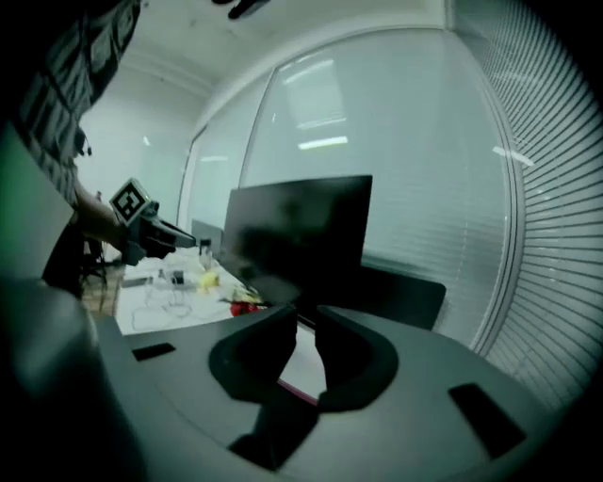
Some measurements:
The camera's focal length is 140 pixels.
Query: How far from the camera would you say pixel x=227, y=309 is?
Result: 0.468 metres
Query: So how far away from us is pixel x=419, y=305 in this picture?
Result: 0.306 metres
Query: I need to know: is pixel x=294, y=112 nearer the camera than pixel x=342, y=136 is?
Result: no
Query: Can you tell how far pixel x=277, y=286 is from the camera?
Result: 0.394 metres
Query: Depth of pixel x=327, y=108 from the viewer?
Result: 0.508 metres
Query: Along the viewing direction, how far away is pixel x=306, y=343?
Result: 0.379 metres
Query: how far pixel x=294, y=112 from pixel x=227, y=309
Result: 0.978 metres
